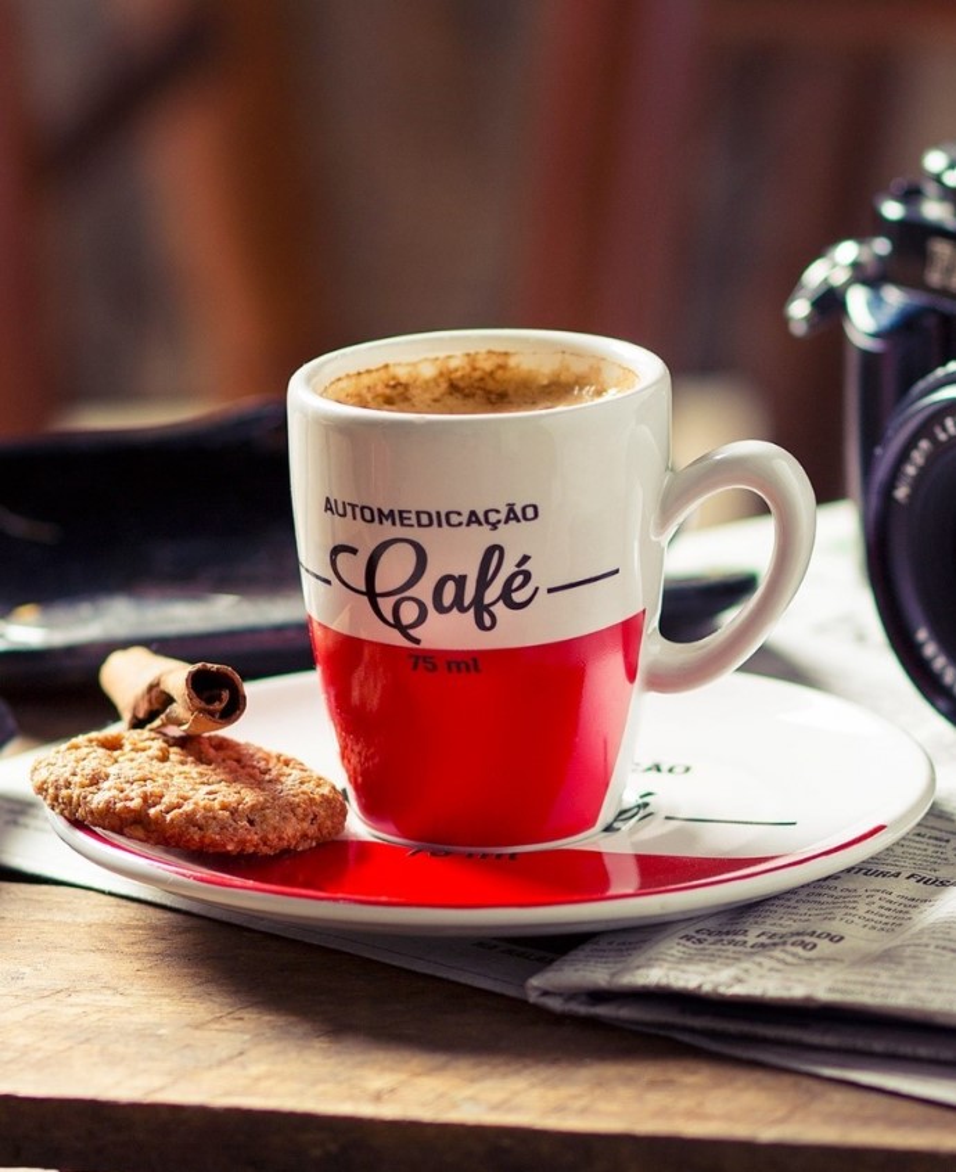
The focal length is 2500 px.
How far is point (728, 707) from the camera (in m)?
0.429
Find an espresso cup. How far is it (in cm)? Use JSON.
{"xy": [505, 575], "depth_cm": 37.6}
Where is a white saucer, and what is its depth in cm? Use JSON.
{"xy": [661, 860], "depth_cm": 37.1}
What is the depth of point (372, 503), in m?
0.376
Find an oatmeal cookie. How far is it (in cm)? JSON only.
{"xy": [189, 793], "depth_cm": 37.2}
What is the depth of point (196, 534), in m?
0.544
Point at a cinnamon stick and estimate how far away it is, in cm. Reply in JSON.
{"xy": [172, 691], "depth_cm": 39.6}
